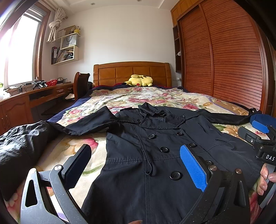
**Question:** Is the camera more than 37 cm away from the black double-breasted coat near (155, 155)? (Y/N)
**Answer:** N.

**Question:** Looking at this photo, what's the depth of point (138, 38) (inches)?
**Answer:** Approx. 62.4 in.

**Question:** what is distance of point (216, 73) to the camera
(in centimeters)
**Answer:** Approx. 83.4 cm.

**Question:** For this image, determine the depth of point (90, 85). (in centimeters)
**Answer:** Approx. 164.8 cm.

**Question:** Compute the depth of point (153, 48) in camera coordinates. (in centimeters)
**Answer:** Approx. 166.9 cm.

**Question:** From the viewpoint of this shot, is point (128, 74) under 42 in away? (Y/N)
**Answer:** N.

